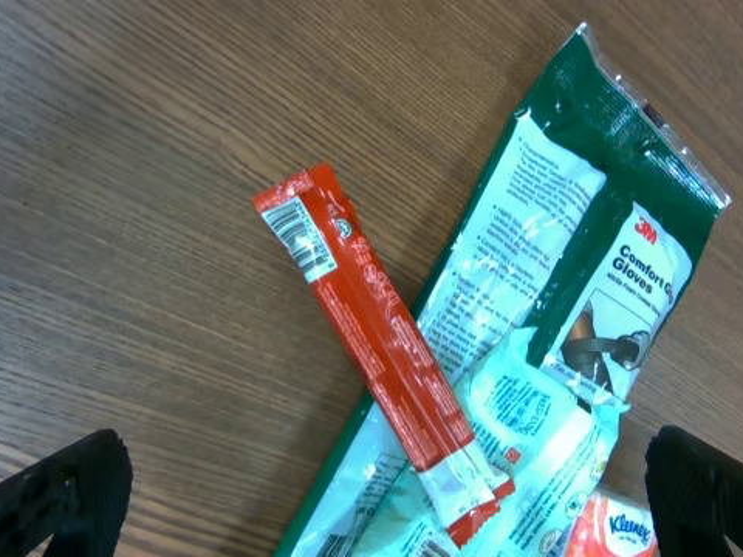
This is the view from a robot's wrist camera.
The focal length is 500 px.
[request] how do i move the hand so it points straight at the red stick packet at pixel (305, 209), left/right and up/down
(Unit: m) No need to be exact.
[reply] left by 0.03, up by 0.01
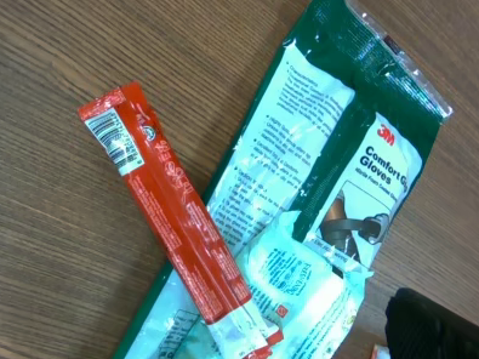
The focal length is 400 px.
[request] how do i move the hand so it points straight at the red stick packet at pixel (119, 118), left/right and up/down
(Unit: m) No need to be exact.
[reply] left by 0.03, up by 0.01
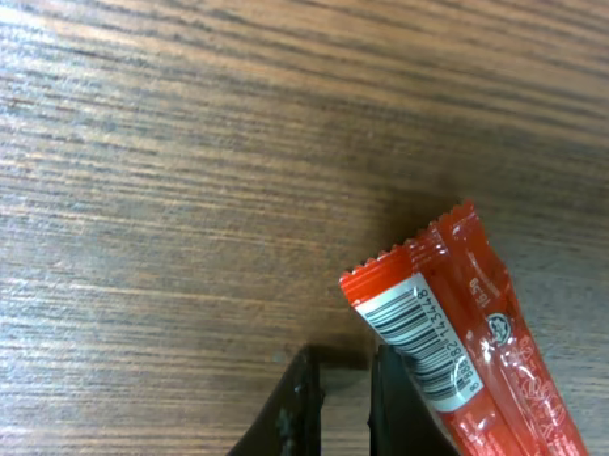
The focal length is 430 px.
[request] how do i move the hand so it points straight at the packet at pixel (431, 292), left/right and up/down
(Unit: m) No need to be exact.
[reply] right by 0.02, up by 0.02
